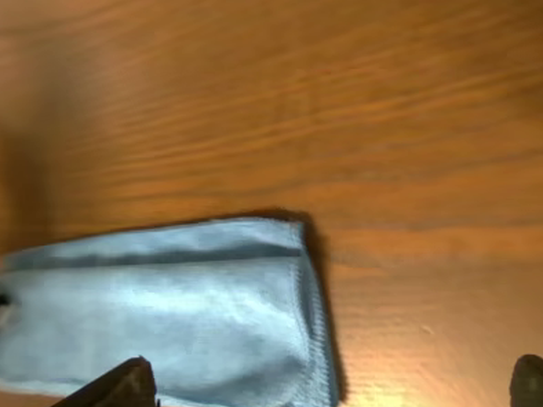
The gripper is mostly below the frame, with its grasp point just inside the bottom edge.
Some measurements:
the blue cloth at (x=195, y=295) range from camera: 284 mm
sideways alignment to the blue cloth: left by 85 mm
